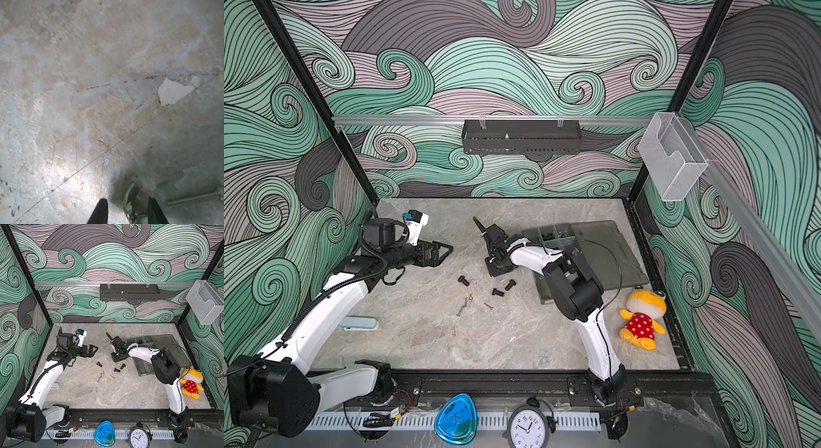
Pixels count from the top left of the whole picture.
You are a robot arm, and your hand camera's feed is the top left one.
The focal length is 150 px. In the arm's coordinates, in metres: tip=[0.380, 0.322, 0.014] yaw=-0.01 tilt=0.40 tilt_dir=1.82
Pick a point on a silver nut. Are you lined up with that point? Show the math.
Silver nut: pixel (134, 207)
Going straight down, the gripper lands at: (124, 199)
Gap right in the picture ≈ 0.007 m
Gap up in the picture ≈ -0.005 m
Picture right, in the arm's axes = (cos(yaw), sin(yaw)) = (cos(-0.01), sin(-0.01)) = (1.000, -0.010)
Picture up, in the arm's axes = (-sin(yaw), cos(yaw)) = (0.010, 1.000)
Move = gap right × picture right + gap up × picture up = 0.007 × (1.000, -0.010) + (-0.005) × (0.010, 1.000) = (0.007, -0.005) m
New position = tip + move = (0.380, 0.322) + (0.007, -0.005) = (0.387, 0.317) m
Length of the move = √(0.007² + (-0.005)²) = 0.009 m
Lined up (within 0.02 m)? 0.009 < 0.02, so yes
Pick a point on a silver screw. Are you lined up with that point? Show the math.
Silver screw: pixel (198, 197)
Going straight down, the gripper lands at: (124, 199)
Gap right in the picture ≈ 0.049 m
Gap up in the picture ≈ 0.003 m
Picture right, in the arm's axes = (cos(yaw), sin(yaw)) = (cos(-0.01), sin(-0.01)) = (1.000, -0.010)
Picture up, in the arm's axes = (-sin(yaw), cos(yaw)) = (0.010, 1.000)
Move = gap right × picture right + gap up × picture up = 0.049 × (1.000, -0.010) + 0.003 × (0.010, 1.000) = (0.049, 0.003) m
New position = tip + move = (0.380, 0.322) + (0.049, 0.003) = (0.429, 0.325) m
Length of the move = √(0.049² + 0.003²) = 0.049 m
Lined up (within 0.02 m)? 0.049 ≥ 0.02, so no
